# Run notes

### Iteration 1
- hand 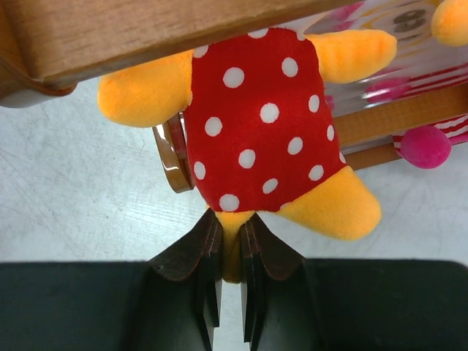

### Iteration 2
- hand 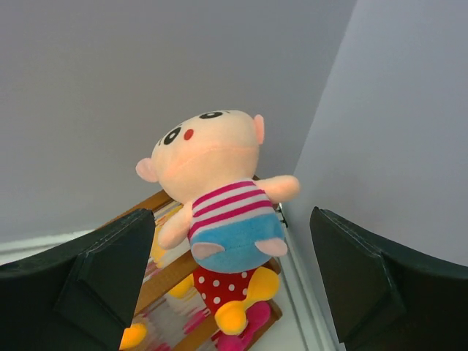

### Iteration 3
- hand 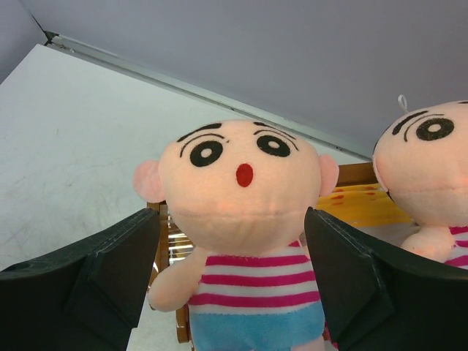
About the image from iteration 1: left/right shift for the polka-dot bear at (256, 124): right 1.2 cm
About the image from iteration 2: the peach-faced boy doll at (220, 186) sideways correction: left 0.8 cm
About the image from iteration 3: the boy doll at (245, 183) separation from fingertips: 2.4 cm
